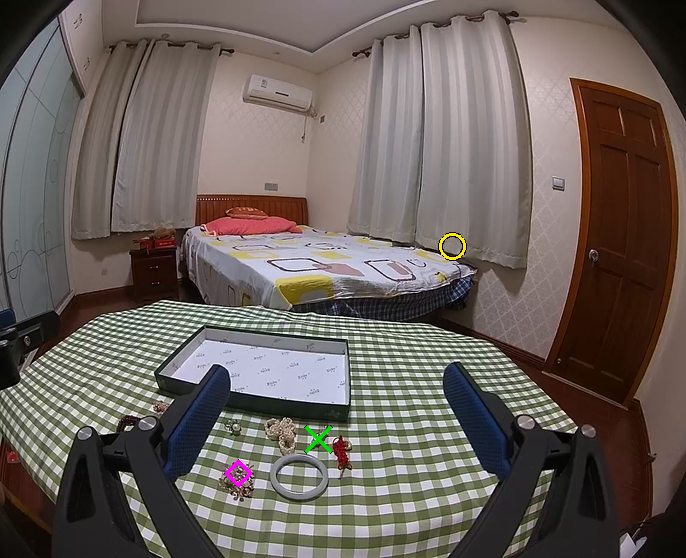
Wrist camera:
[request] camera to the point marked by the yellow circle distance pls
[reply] about 1.656 metres
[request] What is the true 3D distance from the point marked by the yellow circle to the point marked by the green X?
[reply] about 1.662 metres
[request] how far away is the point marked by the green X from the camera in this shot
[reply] about 0.311 metres
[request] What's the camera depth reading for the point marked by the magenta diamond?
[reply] about 0.238 metres
